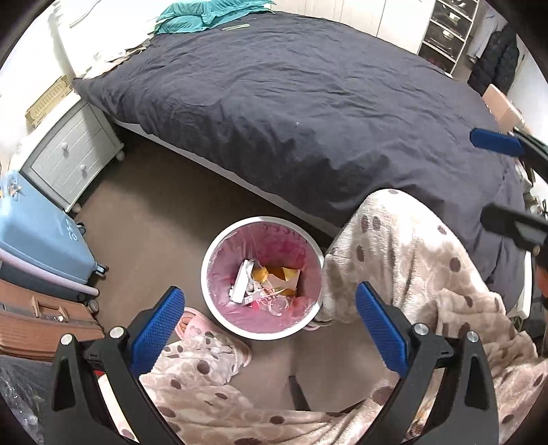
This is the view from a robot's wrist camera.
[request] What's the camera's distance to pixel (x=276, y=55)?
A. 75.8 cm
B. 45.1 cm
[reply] B
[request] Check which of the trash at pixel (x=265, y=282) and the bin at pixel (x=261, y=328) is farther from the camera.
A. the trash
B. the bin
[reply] A
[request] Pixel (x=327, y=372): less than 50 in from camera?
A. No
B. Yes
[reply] B
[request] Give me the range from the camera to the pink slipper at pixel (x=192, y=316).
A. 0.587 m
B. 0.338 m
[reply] A
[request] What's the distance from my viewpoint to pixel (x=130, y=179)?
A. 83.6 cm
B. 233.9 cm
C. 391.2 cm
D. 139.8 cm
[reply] A
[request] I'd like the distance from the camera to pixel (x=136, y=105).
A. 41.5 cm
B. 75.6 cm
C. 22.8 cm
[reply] A
